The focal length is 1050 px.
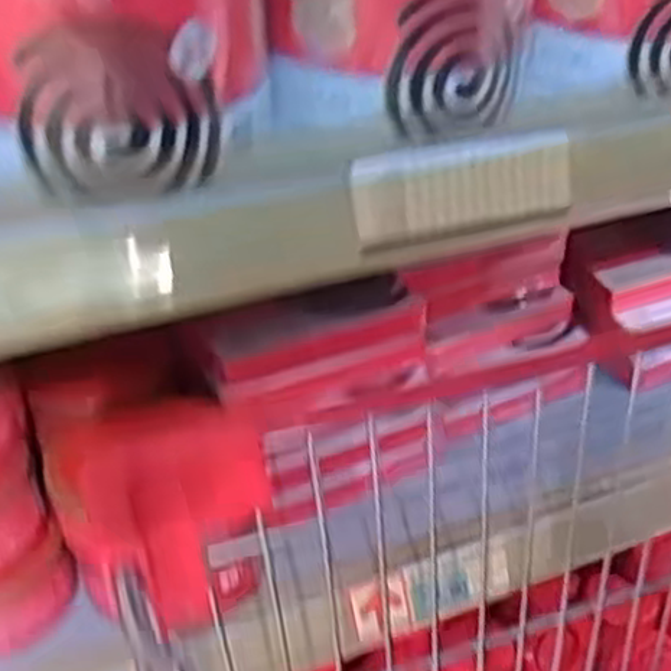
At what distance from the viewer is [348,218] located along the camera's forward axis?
47.0cm

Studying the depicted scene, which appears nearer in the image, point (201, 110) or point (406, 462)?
point (201, 110)

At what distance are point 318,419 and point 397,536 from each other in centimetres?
9.3

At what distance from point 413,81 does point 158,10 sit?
11.4 centimetres

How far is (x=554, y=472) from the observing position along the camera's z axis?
68.8 cm

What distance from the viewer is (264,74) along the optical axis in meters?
0.473

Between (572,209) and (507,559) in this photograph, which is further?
(507,559)

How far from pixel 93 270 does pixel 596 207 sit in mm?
237

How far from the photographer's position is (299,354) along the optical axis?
2.139 feet

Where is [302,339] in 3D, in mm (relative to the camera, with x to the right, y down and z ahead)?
(-18, 4, 648)

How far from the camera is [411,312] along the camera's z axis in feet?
2.219

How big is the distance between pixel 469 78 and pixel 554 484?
30.4 cm

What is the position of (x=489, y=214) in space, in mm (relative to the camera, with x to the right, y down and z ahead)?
(73, -56, 495)

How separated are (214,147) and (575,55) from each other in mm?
197

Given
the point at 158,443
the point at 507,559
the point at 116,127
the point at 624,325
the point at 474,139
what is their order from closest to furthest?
1. the point at 158,443
2. the point at 116,127
3. the point at 474,139
4. the point at 507,559
5. the point at 624,325

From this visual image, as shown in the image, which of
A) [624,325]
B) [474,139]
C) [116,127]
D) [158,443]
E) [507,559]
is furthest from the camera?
[624,325]

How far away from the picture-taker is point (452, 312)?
75.6 centimetres

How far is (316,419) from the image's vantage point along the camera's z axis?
0.675 m

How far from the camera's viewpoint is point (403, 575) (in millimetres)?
640

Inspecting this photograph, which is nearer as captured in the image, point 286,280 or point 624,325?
point 286,280

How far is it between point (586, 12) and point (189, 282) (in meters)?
0.242

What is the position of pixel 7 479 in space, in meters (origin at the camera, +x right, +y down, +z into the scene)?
(-0.168, 0.077, 0.573)

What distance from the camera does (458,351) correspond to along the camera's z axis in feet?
2.390
